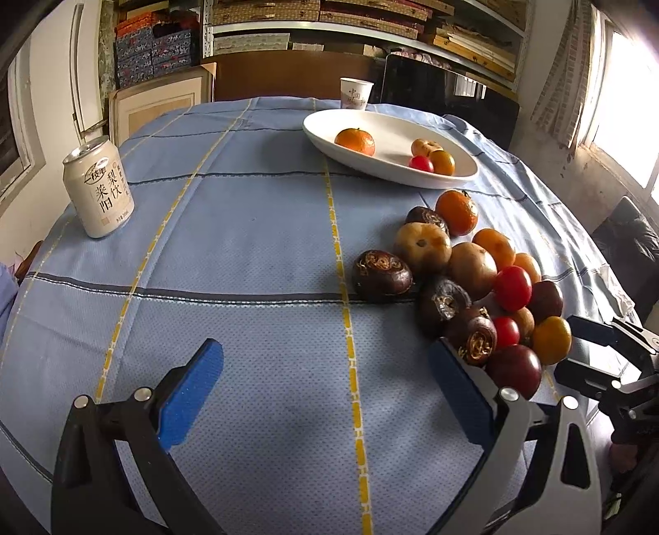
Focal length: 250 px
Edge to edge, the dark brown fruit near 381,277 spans 1.6 inches.
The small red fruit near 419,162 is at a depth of 10.2 inches.
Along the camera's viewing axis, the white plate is 15.3 inches out.
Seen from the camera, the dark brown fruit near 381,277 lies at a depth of 6.2 inches.
